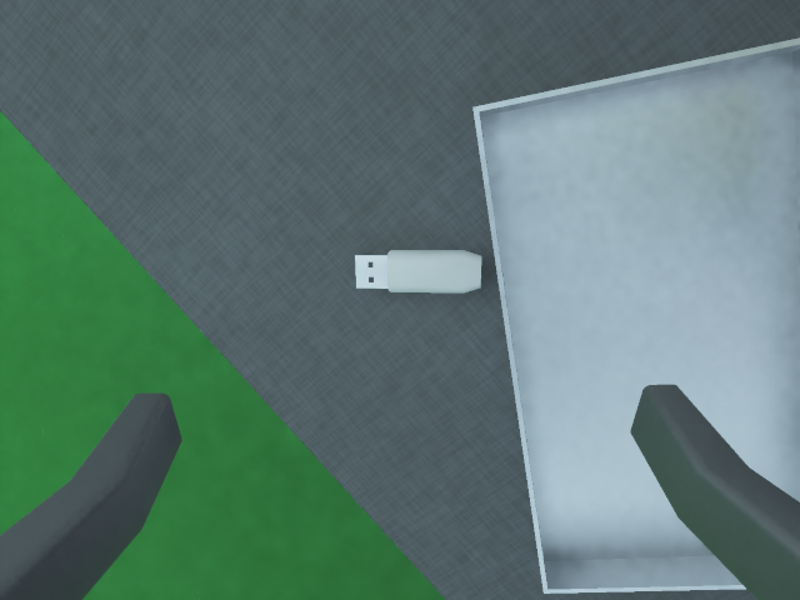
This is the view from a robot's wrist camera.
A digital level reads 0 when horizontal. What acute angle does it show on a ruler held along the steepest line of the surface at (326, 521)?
About 90°.
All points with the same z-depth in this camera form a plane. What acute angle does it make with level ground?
About 16°.
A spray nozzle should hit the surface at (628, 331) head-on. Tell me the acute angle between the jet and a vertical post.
About 0°.
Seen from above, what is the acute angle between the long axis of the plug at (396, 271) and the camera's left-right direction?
About 1°.
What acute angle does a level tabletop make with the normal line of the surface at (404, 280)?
About 87°.
